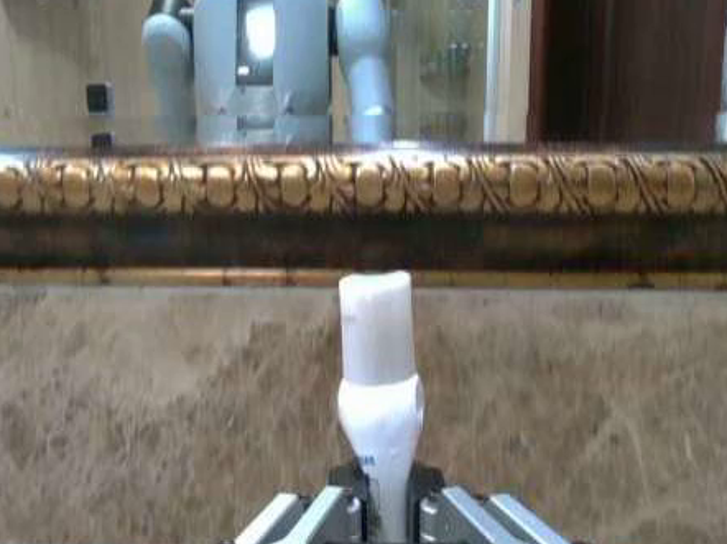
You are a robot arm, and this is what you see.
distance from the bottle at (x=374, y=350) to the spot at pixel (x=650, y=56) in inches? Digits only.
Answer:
41.6
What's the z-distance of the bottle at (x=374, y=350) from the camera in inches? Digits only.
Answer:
7.9
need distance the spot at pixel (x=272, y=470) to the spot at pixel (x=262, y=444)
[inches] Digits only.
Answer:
0.5
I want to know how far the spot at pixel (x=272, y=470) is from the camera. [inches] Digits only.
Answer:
11.9
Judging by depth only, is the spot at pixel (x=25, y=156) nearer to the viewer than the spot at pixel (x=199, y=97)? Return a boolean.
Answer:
True
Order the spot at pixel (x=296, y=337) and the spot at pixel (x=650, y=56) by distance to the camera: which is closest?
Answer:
spot at pixel (x=296, y=337)
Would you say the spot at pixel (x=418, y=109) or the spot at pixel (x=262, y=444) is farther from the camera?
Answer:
spot at pixel (x=418, y=109)
